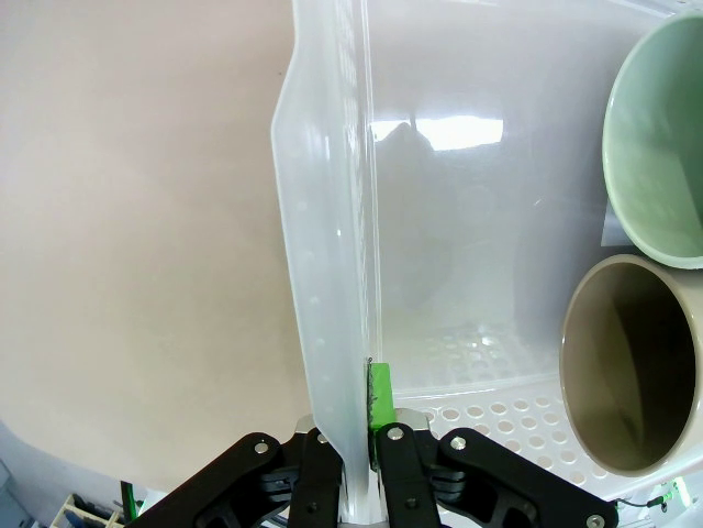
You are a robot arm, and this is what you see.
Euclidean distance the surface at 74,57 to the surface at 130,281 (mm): 132
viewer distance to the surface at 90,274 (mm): 208
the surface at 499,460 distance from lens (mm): 85
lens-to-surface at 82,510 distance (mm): 2199
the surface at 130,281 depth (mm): 206
